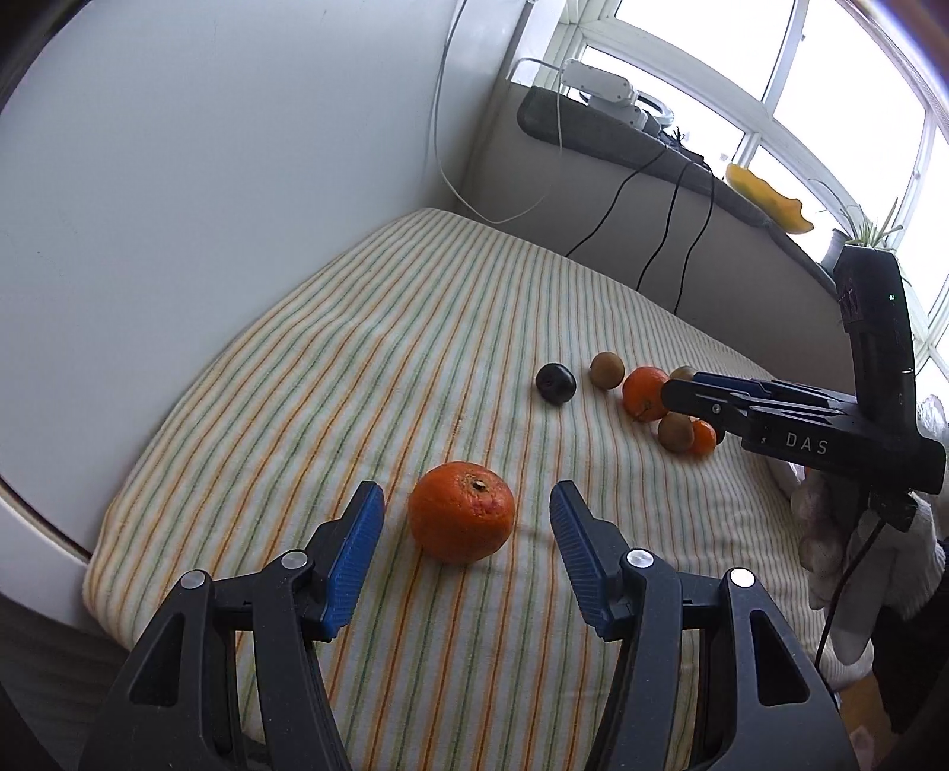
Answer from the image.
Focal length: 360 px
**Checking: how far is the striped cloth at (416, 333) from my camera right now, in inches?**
8.8 in

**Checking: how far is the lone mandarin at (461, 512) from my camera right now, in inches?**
4.6 in

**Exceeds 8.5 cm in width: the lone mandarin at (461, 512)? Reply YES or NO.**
NO

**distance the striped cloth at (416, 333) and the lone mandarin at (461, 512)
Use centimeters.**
13.6 cm

